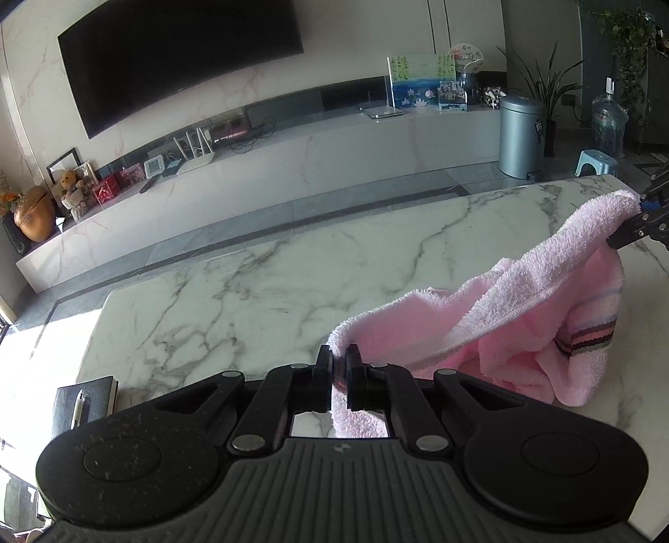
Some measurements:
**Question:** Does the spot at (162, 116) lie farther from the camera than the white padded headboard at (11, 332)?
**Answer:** Not found.

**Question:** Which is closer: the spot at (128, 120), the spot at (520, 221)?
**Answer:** The spot at (520, 221).

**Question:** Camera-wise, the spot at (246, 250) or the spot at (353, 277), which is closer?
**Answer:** The spot at (353, 277).

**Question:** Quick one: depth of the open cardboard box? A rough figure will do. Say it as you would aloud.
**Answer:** Not visible.

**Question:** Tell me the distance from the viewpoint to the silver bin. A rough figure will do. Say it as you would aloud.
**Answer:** One hundred fifteen centimetres.

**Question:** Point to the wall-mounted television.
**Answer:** (180, 54)

